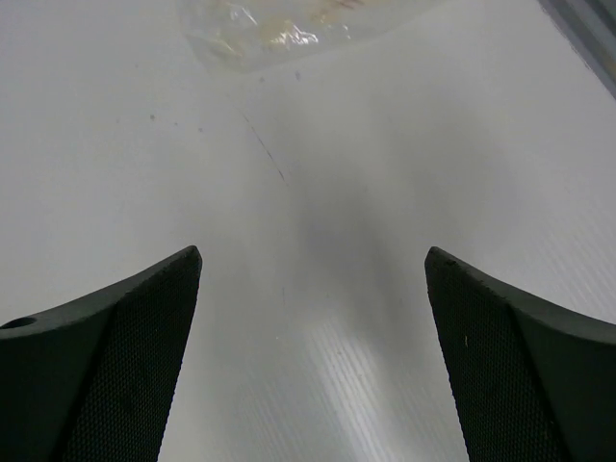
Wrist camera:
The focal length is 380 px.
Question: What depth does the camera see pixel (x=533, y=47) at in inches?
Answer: 11.3

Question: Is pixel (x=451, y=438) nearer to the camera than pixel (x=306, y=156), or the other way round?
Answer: pixel (x=451, y=438)

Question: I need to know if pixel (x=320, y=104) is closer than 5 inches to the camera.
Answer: Nope.

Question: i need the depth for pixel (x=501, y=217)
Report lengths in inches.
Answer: 10.7

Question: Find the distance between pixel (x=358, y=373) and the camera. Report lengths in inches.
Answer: 10.5

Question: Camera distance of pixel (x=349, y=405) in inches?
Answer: 10.4

